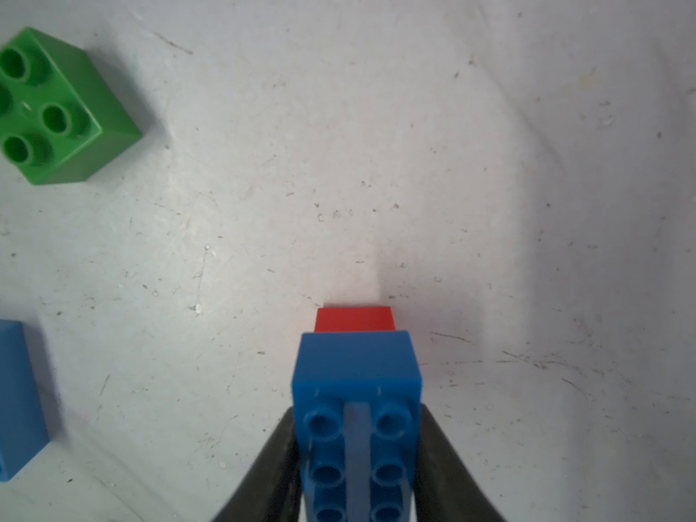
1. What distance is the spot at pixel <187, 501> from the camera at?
6.5 inches
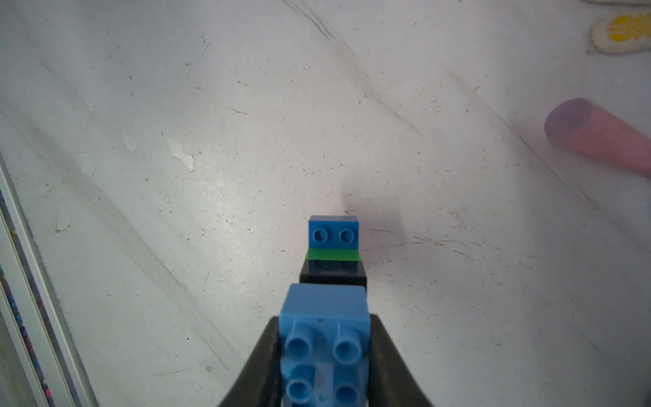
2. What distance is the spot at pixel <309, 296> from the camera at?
3.6 inches
